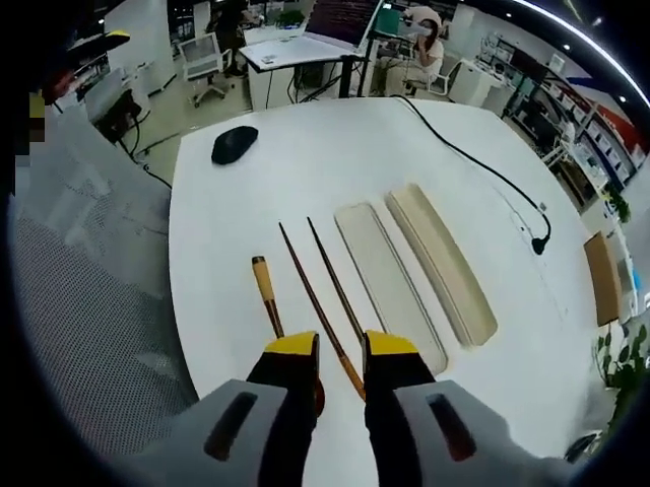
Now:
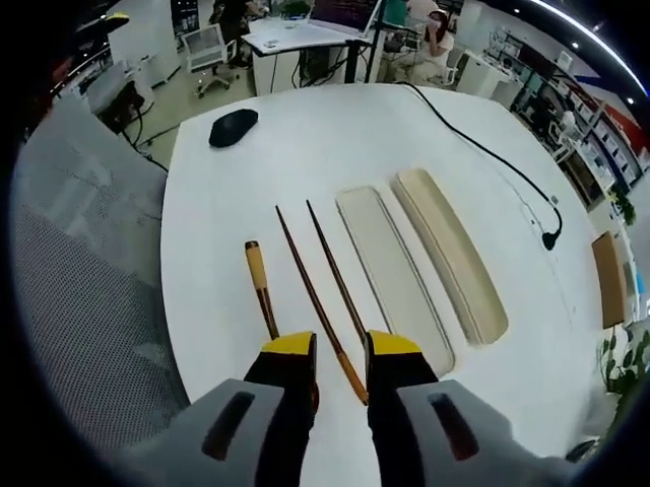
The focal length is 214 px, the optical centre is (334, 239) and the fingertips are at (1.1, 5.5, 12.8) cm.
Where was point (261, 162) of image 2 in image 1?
[262, 179]
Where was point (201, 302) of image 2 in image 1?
[210, 313]
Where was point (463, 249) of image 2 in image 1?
[453, 258]
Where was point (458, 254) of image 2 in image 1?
[448, 263]
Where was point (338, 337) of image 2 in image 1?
[340, 341]
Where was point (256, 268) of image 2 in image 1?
[263, 281]
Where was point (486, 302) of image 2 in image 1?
[476, 307]
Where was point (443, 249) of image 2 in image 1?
[434, 259]
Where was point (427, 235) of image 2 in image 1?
[419, 247]
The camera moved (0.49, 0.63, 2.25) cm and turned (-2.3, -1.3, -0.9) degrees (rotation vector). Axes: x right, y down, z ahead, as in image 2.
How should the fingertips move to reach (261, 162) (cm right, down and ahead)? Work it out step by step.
Same point in image 1: (262, 179)
Lens distortion: small
Without the rotation = (262, 179) rotated by (2.3, 1.3, 0.9) degrees = (268, 169)
Parallax in x = 268 - 261 = 7 px, too small to triangulate
Estimated depth ≈ 29.7 cm
Right of the camera ≈ -11.0 cm
Down from the camera ≈ -11.6 cm
Offset = (right, down, depth) - fingertips = (-11.0, -11.6, 29.7) - (1.1, 5.5, 12.8) = (-12.1, -17.1, 16.9) cm
Between the fingers? no
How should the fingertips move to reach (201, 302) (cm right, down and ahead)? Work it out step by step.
Same point in image 1: (210, 313)
Lens distortion: too large to triangulate
Estimated depth ≈ 19.8 cm
Right of the camera ≈ -14.8 cm
Down from the camera ≈ 7.1 cm
Offset = (right, down, depth) - fingertips = (-14.8, 7.1, 19.8) - (1.1, 5.5, 12.8) = (-15.9, 1.6, 7.0) cm
Between the fingers? no
